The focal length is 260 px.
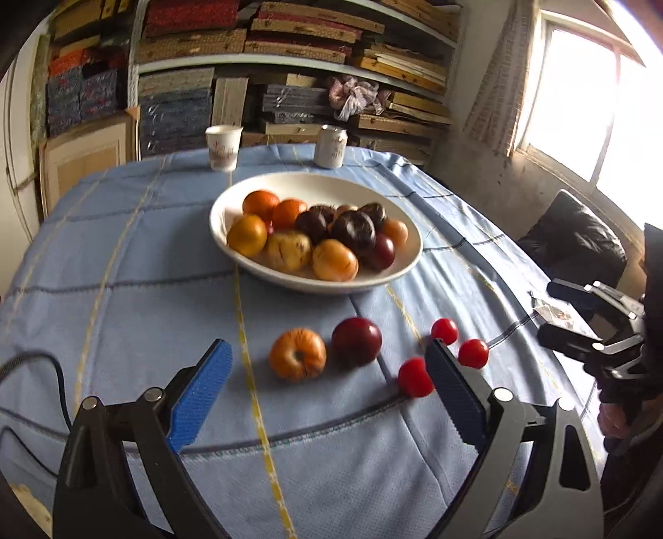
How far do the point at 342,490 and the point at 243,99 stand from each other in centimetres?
144.4

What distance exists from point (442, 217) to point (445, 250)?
3.45 inches

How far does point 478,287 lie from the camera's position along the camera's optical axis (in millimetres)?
304

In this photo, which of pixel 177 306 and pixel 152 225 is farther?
pixel 152 225

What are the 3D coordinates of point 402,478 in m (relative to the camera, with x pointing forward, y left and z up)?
(0.126, -0.050, -0.139)

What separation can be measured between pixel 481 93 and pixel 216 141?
5.334 ft

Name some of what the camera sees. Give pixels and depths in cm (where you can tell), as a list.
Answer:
- dark red plum (356, 341): 17.8 cm
- white bowl (408, 257)
- paper cup (224, 147): 40.2 cm
- black chair (574, 241)
- orange fruit (297, 353): 16.6 cm
- white can (330, 146): 48.6 cm

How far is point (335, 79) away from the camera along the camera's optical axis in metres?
1.124

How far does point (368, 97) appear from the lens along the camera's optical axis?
115.7 centimetres

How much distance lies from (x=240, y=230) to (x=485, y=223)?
18.50 inches

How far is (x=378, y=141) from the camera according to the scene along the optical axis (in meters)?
1.343

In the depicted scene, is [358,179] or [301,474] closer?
[301,474]

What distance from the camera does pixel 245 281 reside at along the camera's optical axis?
241mm

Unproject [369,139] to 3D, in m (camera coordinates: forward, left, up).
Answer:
(1.324, -0.239, 0.777)

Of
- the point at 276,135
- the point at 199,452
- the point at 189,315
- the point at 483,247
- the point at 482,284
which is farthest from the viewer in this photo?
the point at 276,135

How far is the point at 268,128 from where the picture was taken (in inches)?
45.02

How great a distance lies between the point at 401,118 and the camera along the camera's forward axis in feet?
4.219

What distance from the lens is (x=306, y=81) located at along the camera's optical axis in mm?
1109
